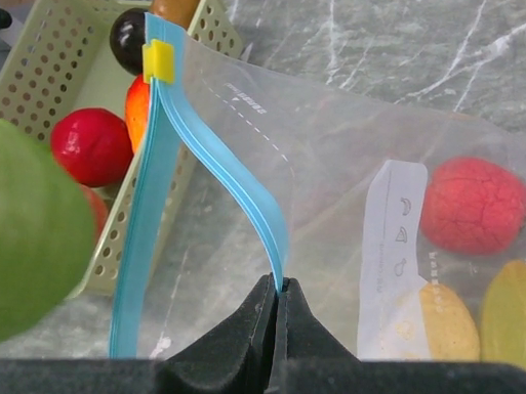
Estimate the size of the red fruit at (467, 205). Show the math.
True span ≈ 6.5 cm
Opposite edges: (426, 195), (525, 219)
Span in pixels = sqrt((525 - 426)^2 + (219 - 195)^2) = 102 px
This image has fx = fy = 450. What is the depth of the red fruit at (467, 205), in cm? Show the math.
Distance from the camera = focal length * true span / span in pixels = 450 * 6.5 / 102 = 28.7 cm
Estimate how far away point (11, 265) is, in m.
0.134
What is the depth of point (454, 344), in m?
0.259
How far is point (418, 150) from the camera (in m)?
0.354
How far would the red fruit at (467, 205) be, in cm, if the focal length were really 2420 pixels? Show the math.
Distance from the camera = focal length * true span / span in pixels = 2420 * 6.5 / 102 = 154.2 cm
